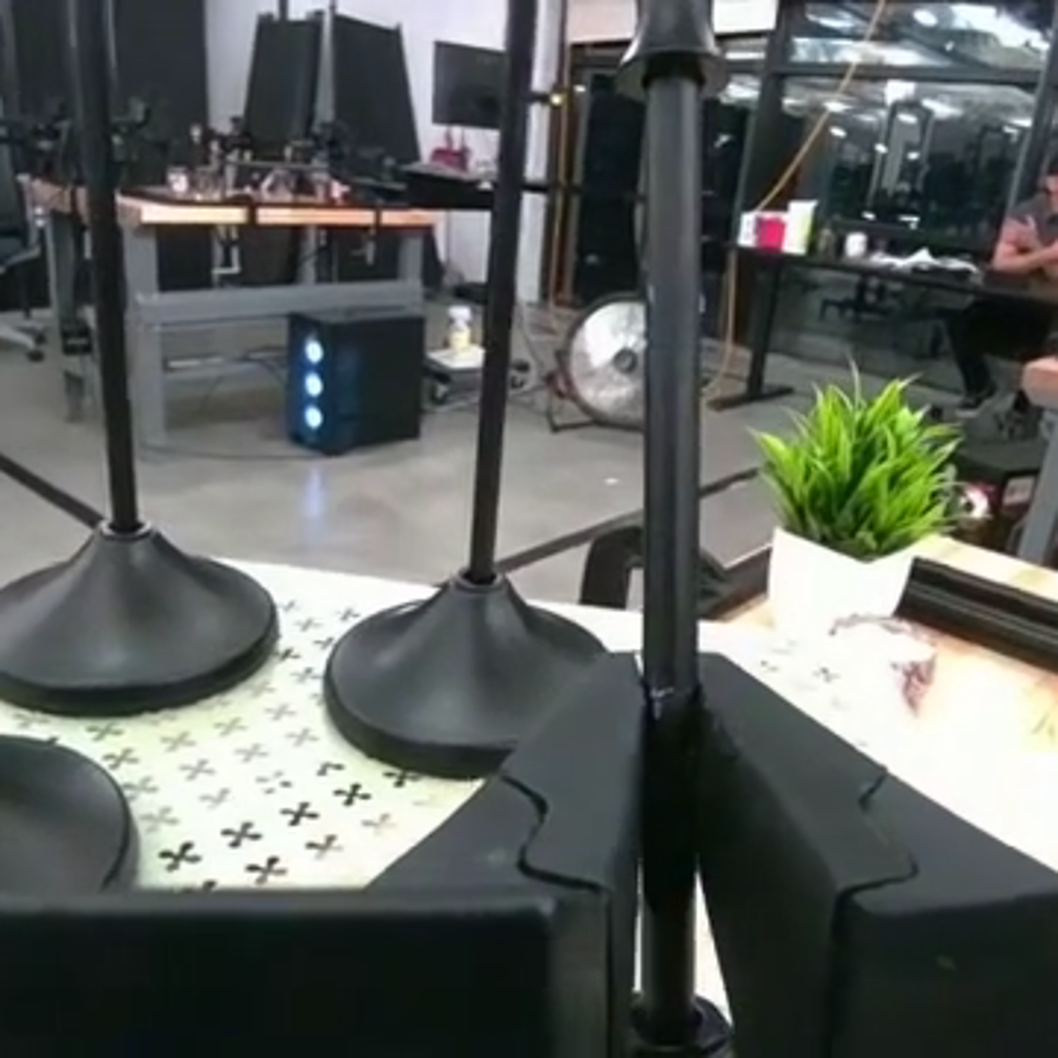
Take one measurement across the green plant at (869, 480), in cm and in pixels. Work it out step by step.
True span ≈ 10.4 cm
Endpoints: (839, 389), (893, 551)
Span in the image = sqrt((893 - 839)^2 + (551 - 389)^2) = 171 px
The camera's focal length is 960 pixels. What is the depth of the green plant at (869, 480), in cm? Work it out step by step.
Distance = focal length * true span / span in the image = 960 * 10.4 / 171 = 58.4 cm
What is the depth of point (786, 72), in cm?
464.7
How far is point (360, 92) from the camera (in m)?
3.94
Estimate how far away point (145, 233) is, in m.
3.04
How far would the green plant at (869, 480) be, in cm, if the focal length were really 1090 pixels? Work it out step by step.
Distance = focal length * true span / span in the image = 1090 * 10.4 / 171 = 66.3 cm
